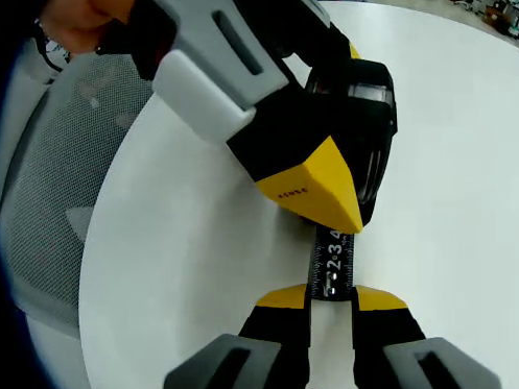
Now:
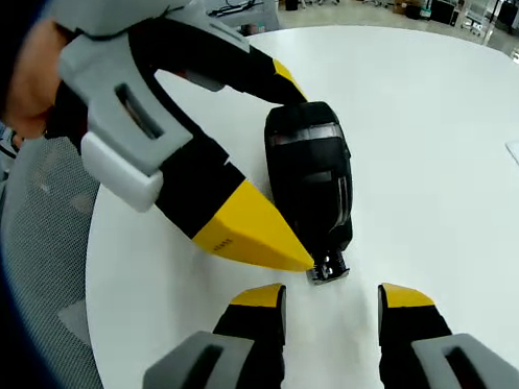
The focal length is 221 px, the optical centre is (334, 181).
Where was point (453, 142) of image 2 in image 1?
[512, 160]
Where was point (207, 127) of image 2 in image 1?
hidden
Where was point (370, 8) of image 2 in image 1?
[460, 11]
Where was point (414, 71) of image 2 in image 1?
[490, 78]
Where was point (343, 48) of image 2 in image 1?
[424, 37]
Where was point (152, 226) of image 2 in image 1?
[192, 156]
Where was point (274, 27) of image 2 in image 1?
[359, 0]
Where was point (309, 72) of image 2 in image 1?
[386, 50]
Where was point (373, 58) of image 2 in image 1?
[453, 55]
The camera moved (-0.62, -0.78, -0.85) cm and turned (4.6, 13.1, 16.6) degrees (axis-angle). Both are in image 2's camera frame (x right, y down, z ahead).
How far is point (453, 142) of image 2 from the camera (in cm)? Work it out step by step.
Same point in image 1: (512, 160)
Lens distortion: too large to triangulate
Estimated depth ≈ 23.2 cm
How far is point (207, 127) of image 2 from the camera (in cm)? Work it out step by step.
Same point in image 1: hidden, so can't triangulate
Estimated depth ≈ 22.4 cm
